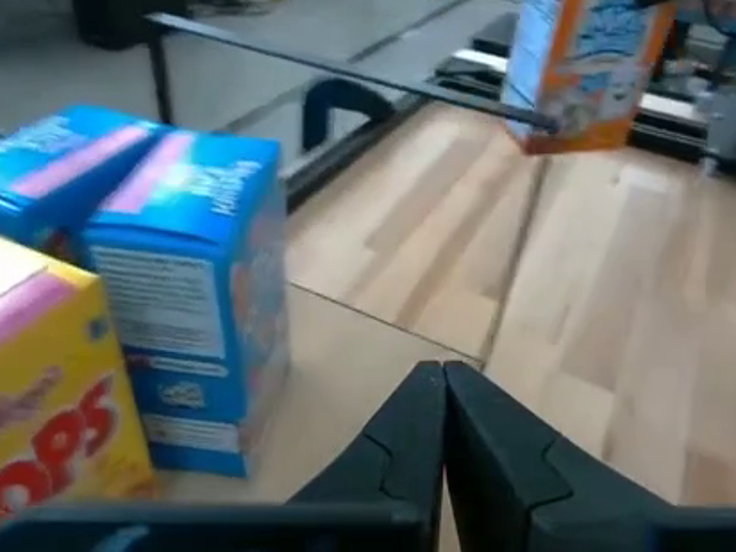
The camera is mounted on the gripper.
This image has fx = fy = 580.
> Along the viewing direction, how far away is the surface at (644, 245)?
48.1 cm
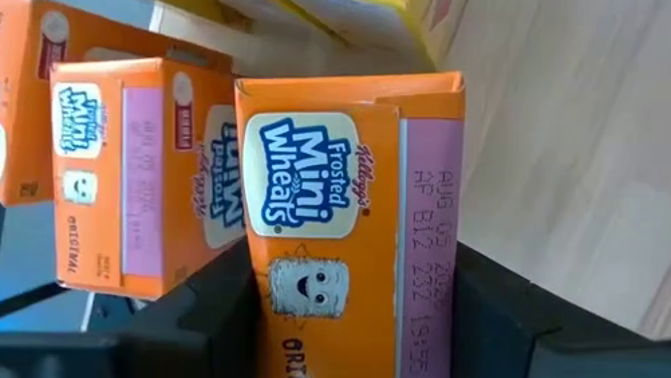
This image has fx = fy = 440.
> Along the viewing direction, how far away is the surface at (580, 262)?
24.3 cm
